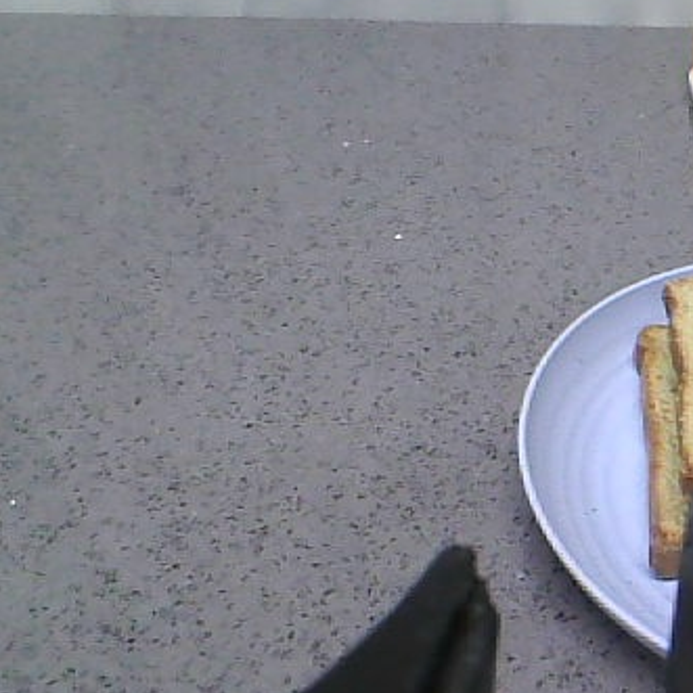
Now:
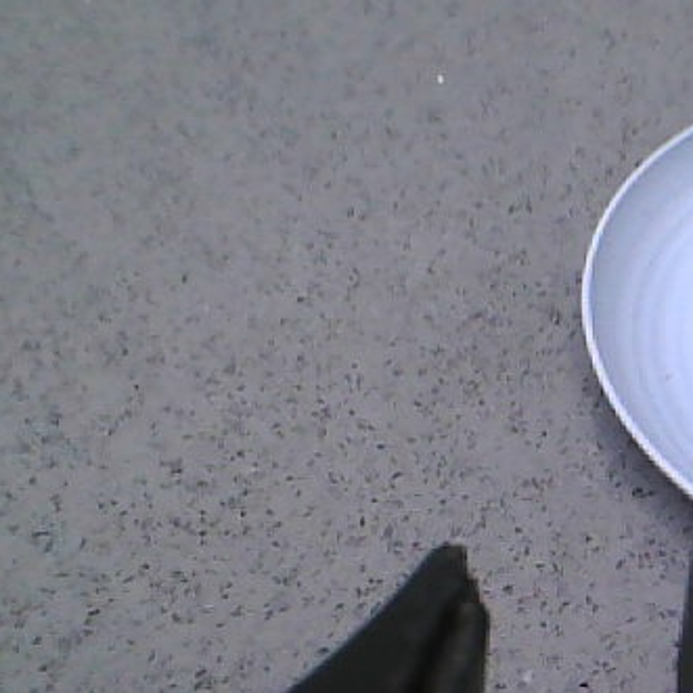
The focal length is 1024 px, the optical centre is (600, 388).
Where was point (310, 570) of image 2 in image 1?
[235, 680]
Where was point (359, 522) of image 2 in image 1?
[287, 635]
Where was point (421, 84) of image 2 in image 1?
[380, 241]
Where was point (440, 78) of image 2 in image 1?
[399, 236]
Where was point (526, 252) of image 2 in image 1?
[468, 392]
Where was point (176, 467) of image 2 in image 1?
[112, 577]
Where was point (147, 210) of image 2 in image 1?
[108, 337]
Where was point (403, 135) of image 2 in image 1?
[359, 283]
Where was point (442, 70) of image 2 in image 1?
[401, 229]
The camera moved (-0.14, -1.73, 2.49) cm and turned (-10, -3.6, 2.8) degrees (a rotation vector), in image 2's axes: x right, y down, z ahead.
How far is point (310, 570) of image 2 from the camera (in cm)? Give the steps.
Same point in image 1: (235, 680)
Lens distortion: small
Corrected for the turn = (235, 680) rotated by (10, 3.6, -2.8) degrees = (327, 505)
Shift in y = 505 − 570 = -65 px
Pixels from centre = 505 − 388 = 117 px
Depth = (focal length × move down − pixels from centre × move ahead) ÷ shift = (1024 × (-1.73) − 117 × 2.49) ÷ (-65) = (-1771.52 − 291.33) ÷ (-65) = -2062.85 ÷ (-65) = 31.7 cm
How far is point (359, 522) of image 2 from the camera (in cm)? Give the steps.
Same point in image 1: (287, 635)
Lens distortion: small
Corrected for the turn = (287, 635) rotated by (10, 3.6, -2.8) degrees = (371, 462)
Shift in y = 462 − 522 = -60 px
Pixels from centre = 462 − 388 = 74 px
Depth = (focal length × move down − pixels from centre × move ahead) ÷ shift = (1024 × (-1.73) − 74 × 2.49) ÷ (-60) = (-1771.52 − 184.26) ÷ (-60) = -1955.78 ÷ (-60) = 32.6 cm
